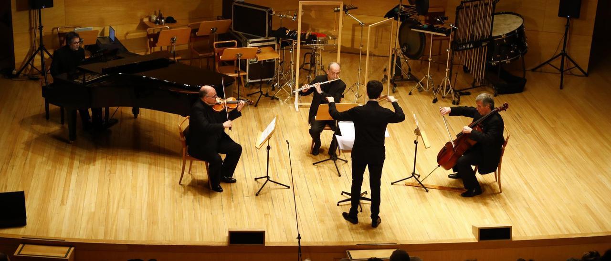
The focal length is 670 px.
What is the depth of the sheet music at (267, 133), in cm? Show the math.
Edges: (276, 122), (255, 146)
True span: about 30.0 cm
Apparent span = sqrt((276 - 255)^2 + (146 - 122)^2) = 32 px
Depth = focal length * true span / apparent span = 670 * 30.0 / 32 = 628.1 cm
